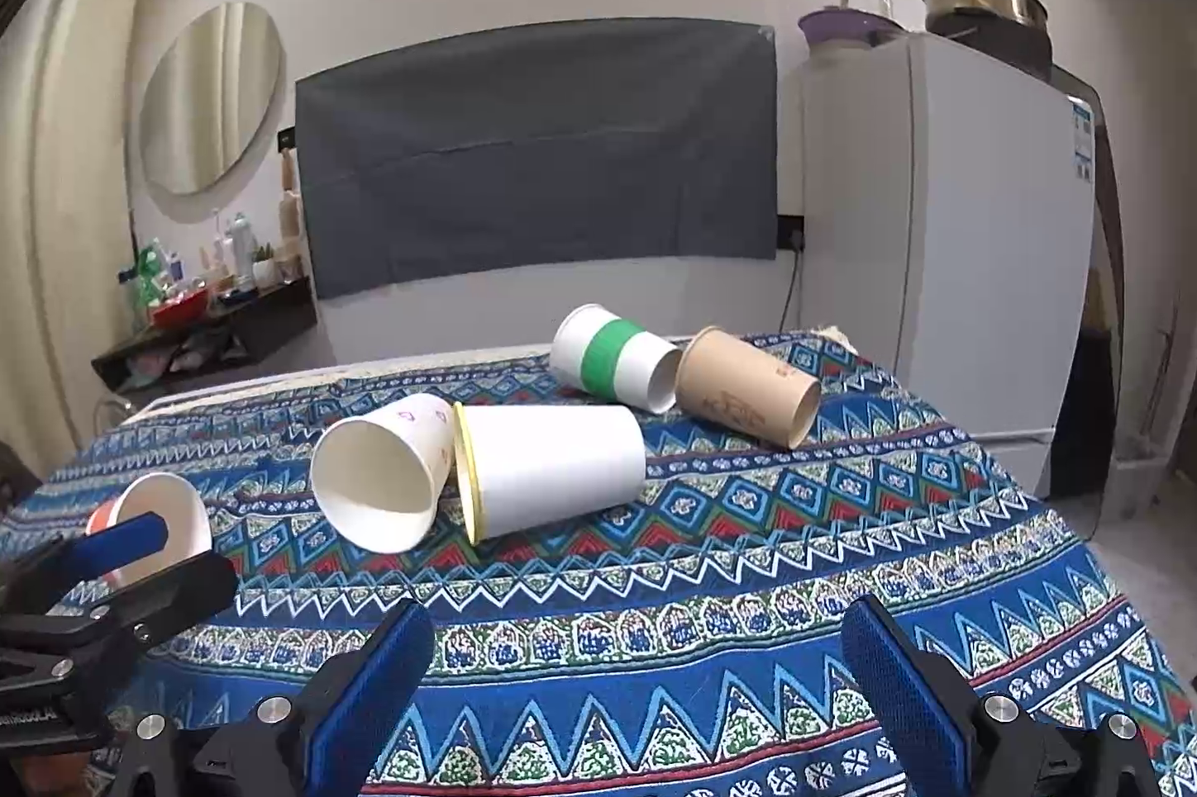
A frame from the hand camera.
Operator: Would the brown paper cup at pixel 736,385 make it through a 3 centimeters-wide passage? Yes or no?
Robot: no
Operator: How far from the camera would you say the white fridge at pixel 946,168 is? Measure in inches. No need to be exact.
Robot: 23 inches
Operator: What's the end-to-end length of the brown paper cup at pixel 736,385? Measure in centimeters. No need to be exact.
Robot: 10 centimeters
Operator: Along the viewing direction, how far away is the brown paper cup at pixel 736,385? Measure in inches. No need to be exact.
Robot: 13 inches
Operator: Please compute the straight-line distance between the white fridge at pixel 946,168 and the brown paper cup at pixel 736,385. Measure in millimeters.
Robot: 631 millimeters
